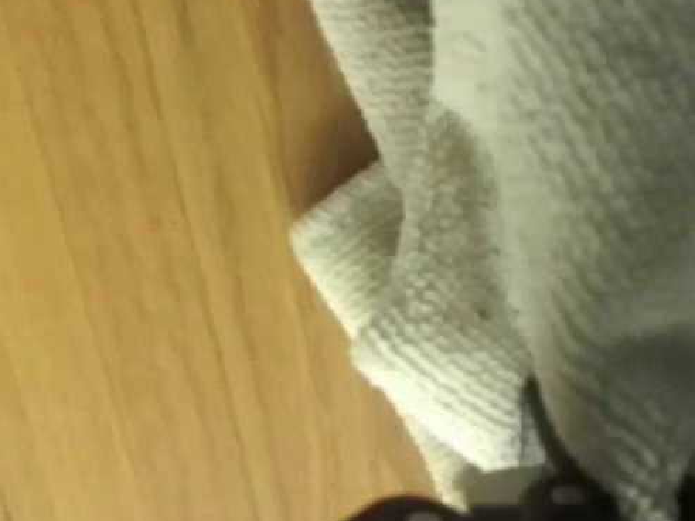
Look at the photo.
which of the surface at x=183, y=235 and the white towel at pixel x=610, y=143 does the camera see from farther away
surface at x=183, y=235
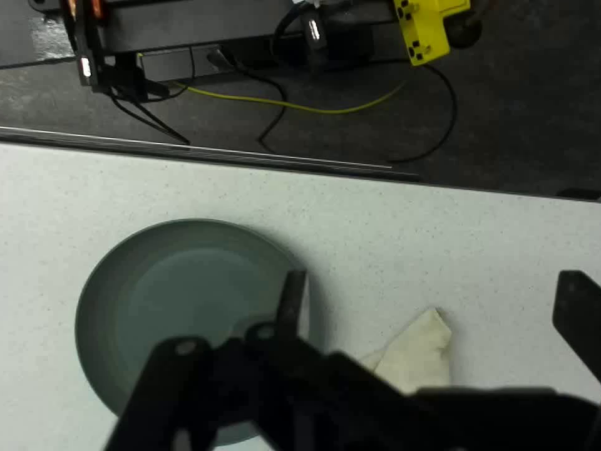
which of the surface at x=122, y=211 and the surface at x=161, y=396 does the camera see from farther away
surface at x=122, y=211
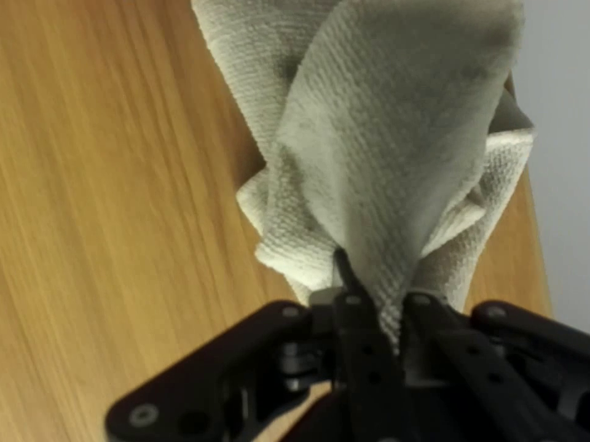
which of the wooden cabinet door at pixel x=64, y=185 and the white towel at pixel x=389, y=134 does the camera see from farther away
wooden cabinet door
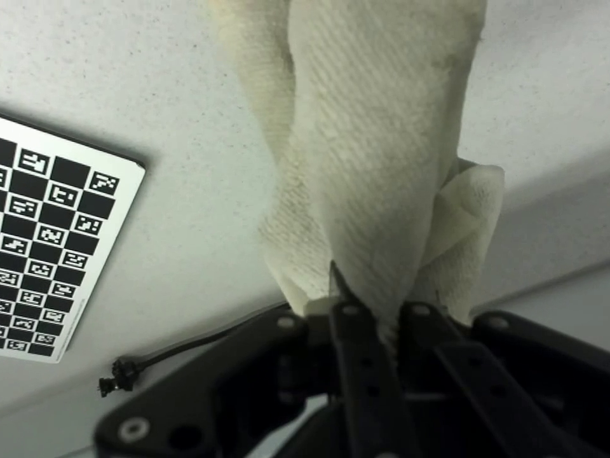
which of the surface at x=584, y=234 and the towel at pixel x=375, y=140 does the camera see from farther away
surface at x=584, y=234
